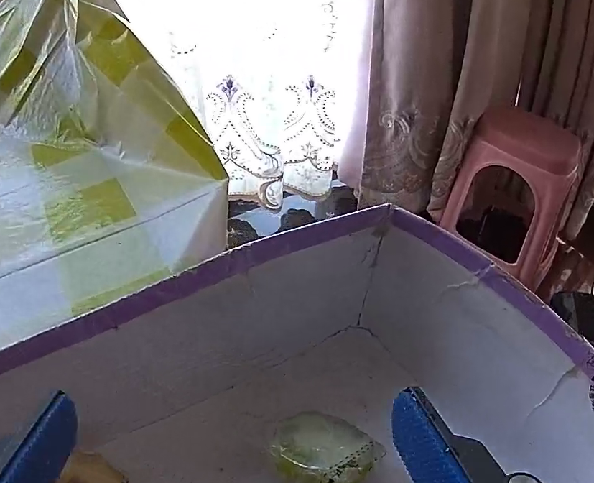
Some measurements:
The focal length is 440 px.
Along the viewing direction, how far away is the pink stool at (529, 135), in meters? The pink stool at (529, 135) sits about 0.983 m away.
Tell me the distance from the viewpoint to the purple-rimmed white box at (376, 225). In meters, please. The purple-rimmed white box at (376, 225) sits about 0.280 m away.
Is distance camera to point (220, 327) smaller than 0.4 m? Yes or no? yes
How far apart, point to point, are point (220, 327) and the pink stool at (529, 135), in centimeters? 101.8 cm or so.
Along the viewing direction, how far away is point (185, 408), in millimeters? 280 mm, roughly.
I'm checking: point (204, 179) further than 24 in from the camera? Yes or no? no
